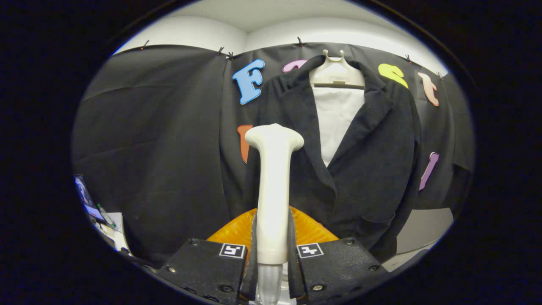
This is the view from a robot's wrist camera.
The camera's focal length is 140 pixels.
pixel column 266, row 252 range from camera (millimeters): 69
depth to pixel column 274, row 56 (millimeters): 684
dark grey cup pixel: Not visible.
